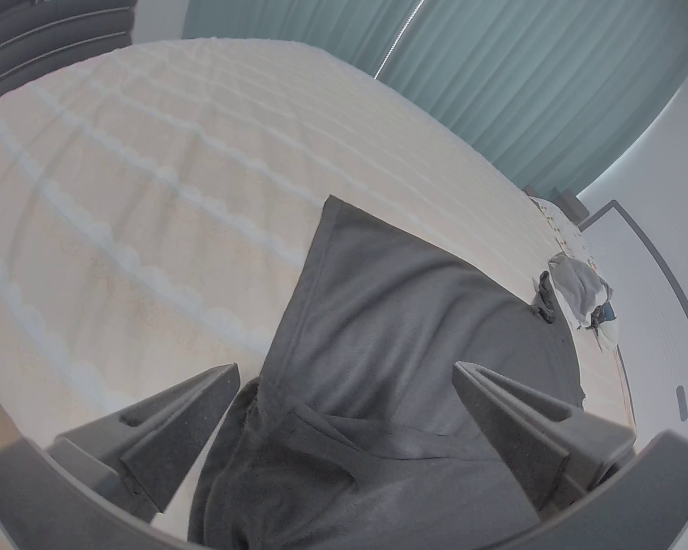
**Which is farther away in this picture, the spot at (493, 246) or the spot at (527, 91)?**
spot at (527, 91)

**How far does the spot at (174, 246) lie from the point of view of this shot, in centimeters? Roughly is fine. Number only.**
15

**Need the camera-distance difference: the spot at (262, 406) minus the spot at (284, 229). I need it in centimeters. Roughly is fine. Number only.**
-8

